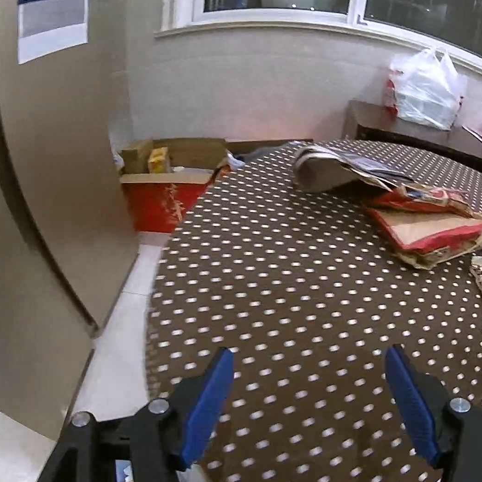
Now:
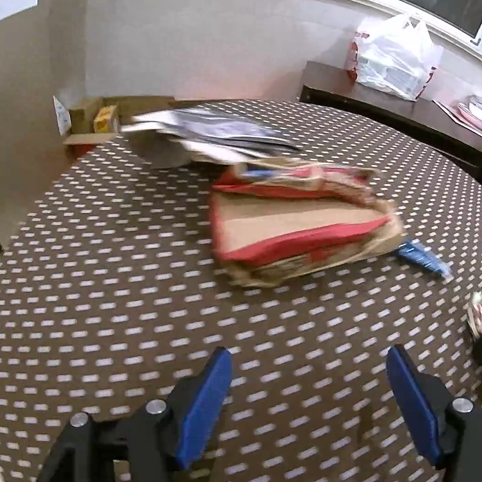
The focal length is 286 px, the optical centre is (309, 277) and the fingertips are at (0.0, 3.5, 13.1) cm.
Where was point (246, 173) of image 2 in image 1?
[407, 193]
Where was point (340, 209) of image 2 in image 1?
[456, 218]
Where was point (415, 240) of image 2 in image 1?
out of view
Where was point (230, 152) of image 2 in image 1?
[382, 180]
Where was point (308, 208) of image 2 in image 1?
[439, 218]
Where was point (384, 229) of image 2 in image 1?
out of view
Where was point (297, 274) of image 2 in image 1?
[443, 260]
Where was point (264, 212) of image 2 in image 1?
[415, 221]
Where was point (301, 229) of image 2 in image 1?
[443, 229]
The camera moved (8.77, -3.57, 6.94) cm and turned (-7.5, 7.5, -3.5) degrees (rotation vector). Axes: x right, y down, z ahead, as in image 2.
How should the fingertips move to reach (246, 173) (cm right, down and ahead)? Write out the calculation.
Match in image 1: (407, 193)
Lens distortion: too large to triangulate
Depth ≈ 13.9 cm
Right of the camera ≈ -3.3 cm
Down from the camera ≈ -5.4 cm
From the fingertips = (right, down, depth) - fingertips = (-3.3, -5.4, 13.9) - (0.0, 3.5, 13.1) = (-3.3, -8.9, 0.8) cm
Between the fingers? no
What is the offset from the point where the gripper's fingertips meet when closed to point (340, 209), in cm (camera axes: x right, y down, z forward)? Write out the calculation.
Match in image 1: (456, 218)
Lens distortion: too large to triangulate
Depth ≈ 15.9 cm
Right of the camera = (x - centre x) · depth / focal length = (340 - 309) · 15.9 / 286 = 1.7 cm
Down from the camera = (y - centre y) · depth / focal length = (209 - 277) · 15.9 / 286 = -3.8 cm
From the fingertips = (right, down, depth) - fingertips = (1.7, -3.8, 15.9) - (0.0, 3.5, 13.1) = (1.7, -7.3, 2.8) cm
Between the fingers? no
